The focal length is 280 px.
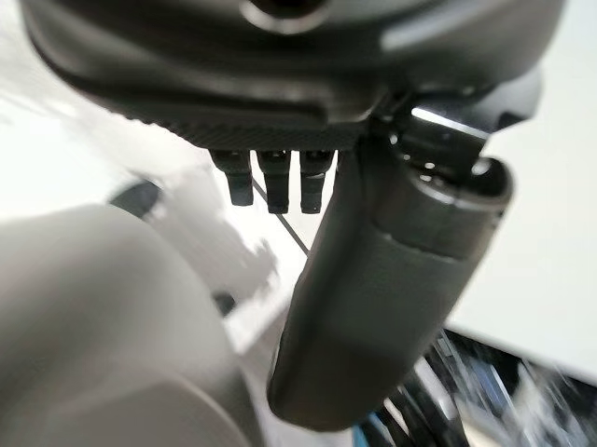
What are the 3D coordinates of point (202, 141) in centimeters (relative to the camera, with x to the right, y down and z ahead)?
(-2.8, -2.5, 7.4)

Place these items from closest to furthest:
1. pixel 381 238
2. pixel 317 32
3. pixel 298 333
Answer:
pixel 317 32 → pixel 381 238 → pixel 298 333

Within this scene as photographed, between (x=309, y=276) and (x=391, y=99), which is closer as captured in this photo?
(x=391, y=99)

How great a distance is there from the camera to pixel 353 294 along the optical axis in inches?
2.84

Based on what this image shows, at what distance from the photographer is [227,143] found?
0.246 feet

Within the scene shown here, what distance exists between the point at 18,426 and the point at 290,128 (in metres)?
0.168

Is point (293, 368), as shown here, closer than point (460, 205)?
No

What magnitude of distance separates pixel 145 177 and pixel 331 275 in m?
0.678

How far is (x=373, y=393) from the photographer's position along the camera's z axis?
10.3 cm

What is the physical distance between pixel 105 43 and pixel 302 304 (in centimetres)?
7.5

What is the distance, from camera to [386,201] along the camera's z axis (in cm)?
7.0

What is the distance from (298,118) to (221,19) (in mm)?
21

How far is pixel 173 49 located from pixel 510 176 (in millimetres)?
76

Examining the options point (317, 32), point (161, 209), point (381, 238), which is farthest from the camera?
point (161, 209)

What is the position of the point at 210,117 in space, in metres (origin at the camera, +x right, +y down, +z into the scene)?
(-0.022, -0.026, 0.062)

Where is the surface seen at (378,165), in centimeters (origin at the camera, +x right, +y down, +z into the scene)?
(1.5, -1.6, 6.4)

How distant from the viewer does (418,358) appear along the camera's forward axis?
3.33 inches

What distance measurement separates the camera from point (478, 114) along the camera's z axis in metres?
0.059

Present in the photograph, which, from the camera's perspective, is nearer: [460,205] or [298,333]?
[460,205]

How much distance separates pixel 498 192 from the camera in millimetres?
62

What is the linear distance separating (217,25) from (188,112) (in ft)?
0.059

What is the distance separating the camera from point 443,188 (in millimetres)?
65

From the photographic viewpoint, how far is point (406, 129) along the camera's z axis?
0.192 feet
